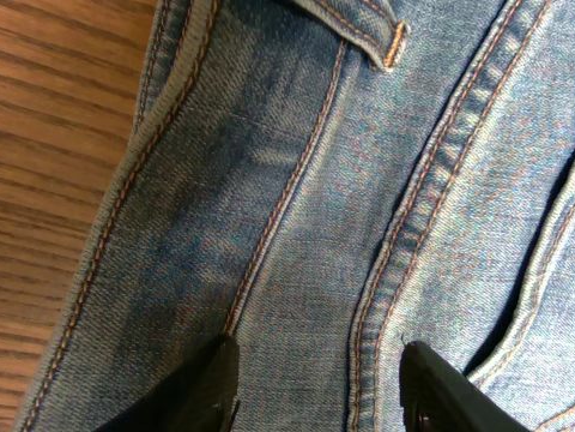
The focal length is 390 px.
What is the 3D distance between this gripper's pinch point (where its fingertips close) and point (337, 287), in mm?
24

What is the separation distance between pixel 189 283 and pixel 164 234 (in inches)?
0.60

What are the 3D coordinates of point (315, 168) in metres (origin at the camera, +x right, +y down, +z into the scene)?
(0.008, -0.013, 0.105)

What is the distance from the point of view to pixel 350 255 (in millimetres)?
112

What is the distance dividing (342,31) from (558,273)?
0.104 meters

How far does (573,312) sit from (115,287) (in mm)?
147

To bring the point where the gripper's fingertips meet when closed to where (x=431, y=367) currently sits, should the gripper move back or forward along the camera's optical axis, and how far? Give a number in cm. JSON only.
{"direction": "back", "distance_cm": 2.2}

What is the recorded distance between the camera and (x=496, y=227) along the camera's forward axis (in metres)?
0.114

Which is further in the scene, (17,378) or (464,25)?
(17,378)

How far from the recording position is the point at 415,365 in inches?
3.17

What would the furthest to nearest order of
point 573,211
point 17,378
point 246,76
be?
point 17,378
point 573,211
point 246,76

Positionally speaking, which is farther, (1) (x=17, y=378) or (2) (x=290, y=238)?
(1) (x=17, y=378)

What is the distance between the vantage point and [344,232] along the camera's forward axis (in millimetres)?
110

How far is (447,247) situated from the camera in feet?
0.372

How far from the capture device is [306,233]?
4.31 inches

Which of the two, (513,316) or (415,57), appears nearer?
(415,57)

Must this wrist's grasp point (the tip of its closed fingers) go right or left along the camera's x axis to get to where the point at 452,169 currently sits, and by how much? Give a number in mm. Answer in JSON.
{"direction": "right", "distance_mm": 39}

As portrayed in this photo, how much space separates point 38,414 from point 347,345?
0.087 meters

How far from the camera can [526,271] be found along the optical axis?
12.0cm

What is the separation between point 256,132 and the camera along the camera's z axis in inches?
3.92

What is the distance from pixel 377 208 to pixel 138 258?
0.213ft

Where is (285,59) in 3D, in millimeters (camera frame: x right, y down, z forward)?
(0, -39, 97)

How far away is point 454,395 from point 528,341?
8.8 centimetres

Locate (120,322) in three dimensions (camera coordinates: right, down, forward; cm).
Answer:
(-4.3, 2.8, 10.5)

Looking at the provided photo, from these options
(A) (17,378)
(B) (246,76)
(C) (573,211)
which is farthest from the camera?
(A) (17,378)

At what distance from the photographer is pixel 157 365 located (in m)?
0.112

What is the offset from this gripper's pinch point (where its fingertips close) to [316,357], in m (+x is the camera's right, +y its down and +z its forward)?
(0.001, 0.009, 0.024)
